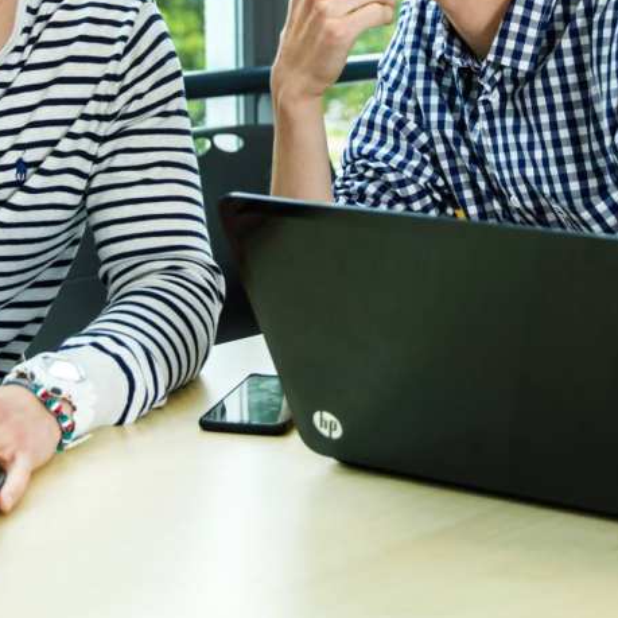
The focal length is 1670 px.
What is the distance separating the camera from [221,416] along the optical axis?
1496mm

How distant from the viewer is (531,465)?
1.22m

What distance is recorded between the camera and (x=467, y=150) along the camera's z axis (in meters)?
1.95

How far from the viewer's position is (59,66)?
68.5 inches

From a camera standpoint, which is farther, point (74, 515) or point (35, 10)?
point (35, 10)

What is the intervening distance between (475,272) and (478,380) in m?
0.10

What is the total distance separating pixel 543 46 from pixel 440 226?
79 centimetres

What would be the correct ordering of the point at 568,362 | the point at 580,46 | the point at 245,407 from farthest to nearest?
the point at 580,46 → the point at 245,407 → the point at 568,362

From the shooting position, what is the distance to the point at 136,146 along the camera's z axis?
175 centimetres

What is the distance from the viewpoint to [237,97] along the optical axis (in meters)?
2.76

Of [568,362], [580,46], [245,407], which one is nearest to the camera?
[568,362]

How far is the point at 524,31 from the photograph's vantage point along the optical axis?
1853mm

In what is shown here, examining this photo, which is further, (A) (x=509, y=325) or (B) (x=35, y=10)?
(B) (x=35, y=10)

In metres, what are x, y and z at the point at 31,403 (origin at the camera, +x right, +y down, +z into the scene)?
(-0.23, 0.08, 1.40)

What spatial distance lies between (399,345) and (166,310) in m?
0.45

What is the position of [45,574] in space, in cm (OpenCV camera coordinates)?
(-18, 18, 117)

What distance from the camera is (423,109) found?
6.49ft

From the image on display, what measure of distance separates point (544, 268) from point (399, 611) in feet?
0.78

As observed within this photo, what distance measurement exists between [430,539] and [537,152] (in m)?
0.77

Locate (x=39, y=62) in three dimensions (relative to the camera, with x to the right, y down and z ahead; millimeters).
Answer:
(-277, -254, 1735)

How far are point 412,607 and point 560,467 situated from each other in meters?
0.18

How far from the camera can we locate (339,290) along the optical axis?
48.4 inches

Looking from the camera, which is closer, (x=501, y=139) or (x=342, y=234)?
(x=342, y=234)
